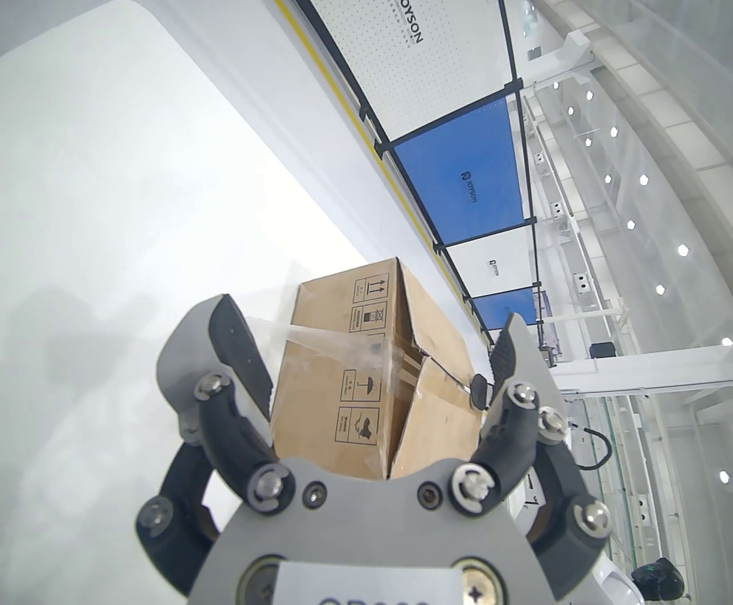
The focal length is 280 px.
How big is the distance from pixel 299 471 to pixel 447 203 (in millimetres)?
3047

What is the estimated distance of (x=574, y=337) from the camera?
5734 mm

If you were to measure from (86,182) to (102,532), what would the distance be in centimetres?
27.4

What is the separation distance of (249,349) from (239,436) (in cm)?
4.0

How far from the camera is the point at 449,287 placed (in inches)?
148.38

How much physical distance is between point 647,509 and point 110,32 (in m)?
8.026

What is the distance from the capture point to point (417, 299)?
348mm

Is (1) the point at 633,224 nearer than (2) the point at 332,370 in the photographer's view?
No

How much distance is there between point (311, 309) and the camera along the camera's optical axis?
36.9 centimetres

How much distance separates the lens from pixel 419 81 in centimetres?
188.7

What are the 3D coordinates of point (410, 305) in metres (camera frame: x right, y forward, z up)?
(0.043, 0.317, -0.003)

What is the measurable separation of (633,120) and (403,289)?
7.189 m

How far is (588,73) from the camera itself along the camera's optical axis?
4.774m

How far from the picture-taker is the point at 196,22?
3.174 ft

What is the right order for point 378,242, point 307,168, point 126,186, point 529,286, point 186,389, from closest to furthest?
1. point 186,389
2. point 126,186
3. point 307,168
4. point 378,242
5. point 529,286

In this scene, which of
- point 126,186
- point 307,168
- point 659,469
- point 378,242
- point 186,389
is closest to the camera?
point 186,389

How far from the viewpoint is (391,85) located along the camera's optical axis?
1.933 m

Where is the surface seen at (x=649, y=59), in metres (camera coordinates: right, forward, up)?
(4.483, 3.772, 3.969)

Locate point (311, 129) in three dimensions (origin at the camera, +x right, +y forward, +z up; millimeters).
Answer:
(-363, 1557, 1008)

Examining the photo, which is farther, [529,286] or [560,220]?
[560,220]

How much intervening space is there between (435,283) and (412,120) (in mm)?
1695

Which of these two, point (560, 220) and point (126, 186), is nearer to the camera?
point (126, 186)

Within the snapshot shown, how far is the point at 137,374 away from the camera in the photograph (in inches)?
8.76
